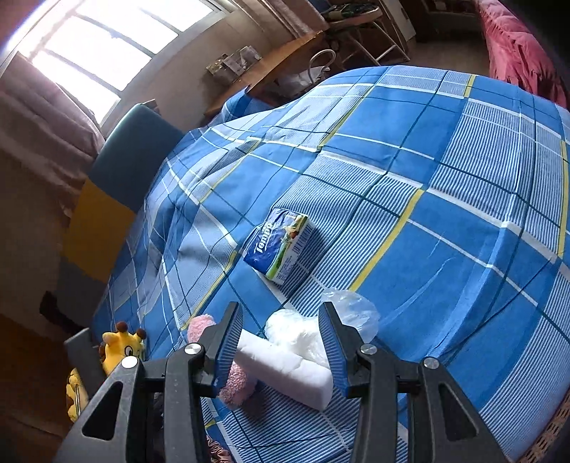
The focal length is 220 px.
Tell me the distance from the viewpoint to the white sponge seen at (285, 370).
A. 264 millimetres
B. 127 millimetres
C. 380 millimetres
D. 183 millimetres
B
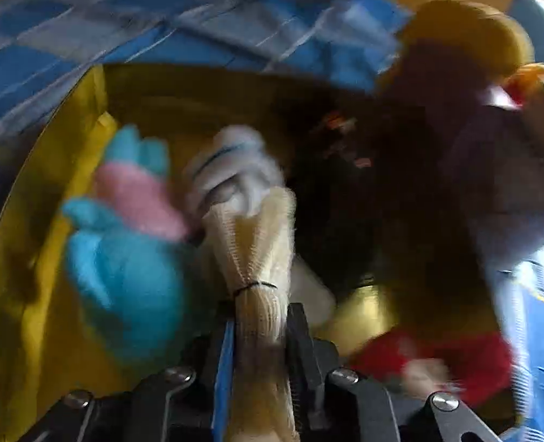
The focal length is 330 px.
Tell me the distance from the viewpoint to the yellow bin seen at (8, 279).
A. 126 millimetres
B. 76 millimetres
A
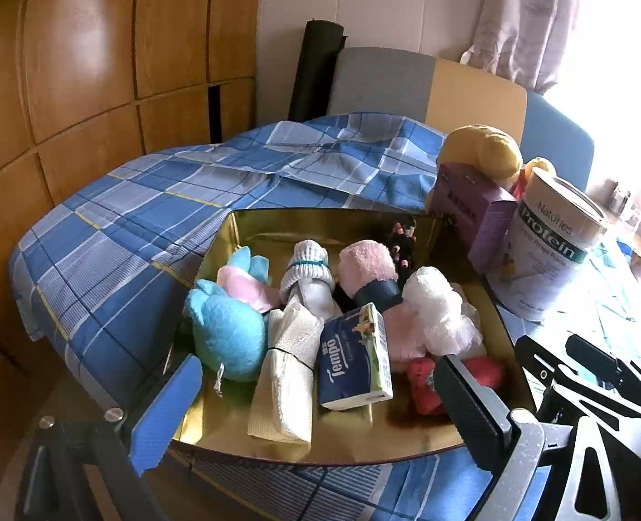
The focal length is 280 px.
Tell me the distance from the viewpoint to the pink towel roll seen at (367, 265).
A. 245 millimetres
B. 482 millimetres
A
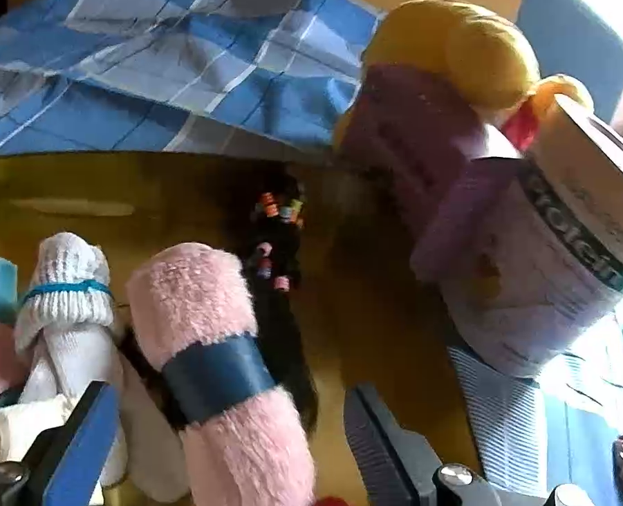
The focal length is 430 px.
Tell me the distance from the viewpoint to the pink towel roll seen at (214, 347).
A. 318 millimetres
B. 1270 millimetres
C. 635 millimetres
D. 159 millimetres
D
